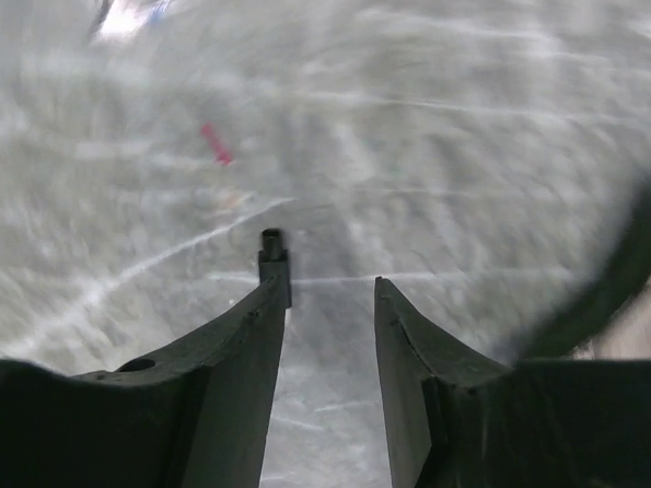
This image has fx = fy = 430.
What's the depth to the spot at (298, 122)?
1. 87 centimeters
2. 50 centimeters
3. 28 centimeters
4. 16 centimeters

4

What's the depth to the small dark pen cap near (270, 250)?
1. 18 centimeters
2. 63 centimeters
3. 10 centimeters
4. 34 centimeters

1

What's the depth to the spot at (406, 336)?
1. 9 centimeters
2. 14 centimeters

1

